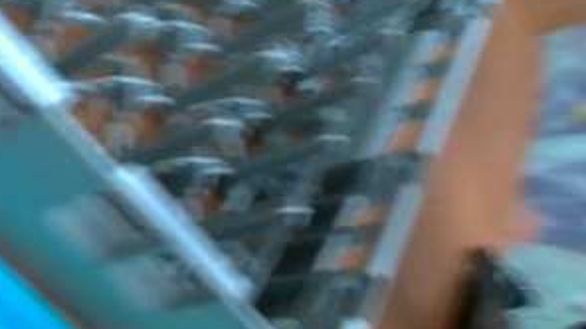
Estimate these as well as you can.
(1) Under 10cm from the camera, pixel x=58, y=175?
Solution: No
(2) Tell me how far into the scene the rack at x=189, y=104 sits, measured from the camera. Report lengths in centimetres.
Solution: ~36.2cm
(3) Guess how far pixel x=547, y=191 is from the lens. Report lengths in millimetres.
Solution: ~1098mm
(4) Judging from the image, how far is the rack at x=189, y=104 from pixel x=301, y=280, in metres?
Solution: ~0.115m
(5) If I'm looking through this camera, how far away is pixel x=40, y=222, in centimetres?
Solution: ~25.8cm
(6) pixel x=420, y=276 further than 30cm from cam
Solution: Yes
